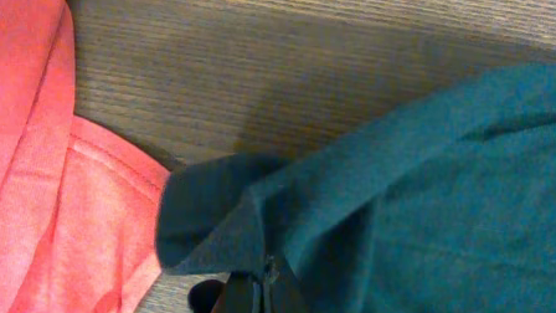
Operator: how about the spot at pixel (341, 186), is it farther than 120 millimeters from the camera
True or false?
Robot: true
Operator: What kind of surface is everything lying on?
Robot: A brownish, wood-grained surface
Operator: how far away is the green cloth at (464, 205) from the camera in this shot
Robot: 187 millimeters or so.
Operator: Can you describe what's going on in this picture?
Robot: A dark teal piece of fabric is bunched and folded near dark gripper parts at the bottom of the view, and it seems to be held there. A coral-red fabric with visible seams lies on the left. Both are on a brownish surface with a wood-like grain.
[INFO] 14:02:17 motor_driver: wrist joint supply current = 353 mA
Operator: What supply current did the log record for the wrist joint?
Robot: 353 mA
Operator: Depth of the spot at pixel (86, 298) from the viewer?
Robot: It's roughly 180 millimeters from the lens.
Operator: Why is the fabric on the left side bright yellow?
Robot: The fabric on the left isn't yellow; it's a coral red.
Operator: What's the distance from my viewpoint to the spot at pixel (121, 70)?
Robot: I'd estimate 184 millimeters.
